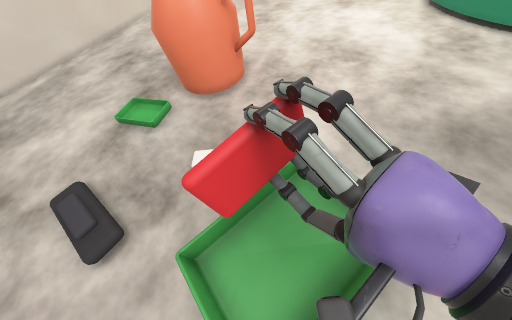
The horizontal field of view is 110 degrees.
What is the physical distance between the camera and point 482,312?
0.08 metres

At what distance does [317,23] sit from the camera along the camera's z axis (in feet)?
3.18

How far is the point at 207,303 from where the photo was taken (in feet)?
0.98

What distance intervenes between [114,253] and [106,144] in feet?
1.32

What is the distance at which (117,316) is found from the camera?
0.35 meters

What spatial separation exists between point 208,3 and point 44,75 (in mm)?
1220

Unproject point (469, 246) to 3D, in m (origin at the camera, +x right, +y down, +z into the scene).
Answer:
(0.097, 0.039, 0.082)

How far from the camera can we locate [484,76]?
582mm

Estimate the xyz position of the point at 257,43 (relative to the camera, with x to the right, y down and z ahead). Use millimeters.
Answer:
(8, -594, 930)

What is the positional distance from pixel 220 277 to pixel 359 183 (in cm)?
35.5

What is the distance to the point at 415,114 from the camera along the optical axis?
0.53 meters

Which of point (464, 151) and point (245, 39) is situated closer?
point (464, 151)

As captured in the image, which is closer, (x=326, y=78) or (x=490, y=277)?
(x=490, y=277)

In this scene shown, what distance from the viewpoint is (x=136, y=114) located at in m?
0.71

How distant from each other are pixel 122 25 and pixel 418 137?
1938 mm

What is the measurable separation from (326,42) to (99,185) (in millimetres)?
1046

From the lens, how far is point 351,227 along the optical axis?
0.383 feet

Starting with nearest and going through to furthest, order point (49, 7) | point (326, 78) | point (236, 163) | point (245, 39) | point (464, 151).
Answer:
point (236, 163), point (464, 151), point (245, 39), point (326, 78), point (49, 7)

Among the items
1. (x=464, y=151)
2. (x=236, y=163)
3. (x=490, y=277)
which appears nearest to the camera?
(x=490, y=277)

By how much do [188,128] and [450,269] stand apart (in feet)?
2.15

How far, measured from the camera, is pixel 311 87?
138mm

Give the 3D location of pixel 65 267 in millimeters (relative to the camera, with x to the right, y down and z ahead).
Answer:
(-435, 245, 416)

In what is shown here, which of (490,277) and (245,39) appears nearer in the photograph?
(490,277)
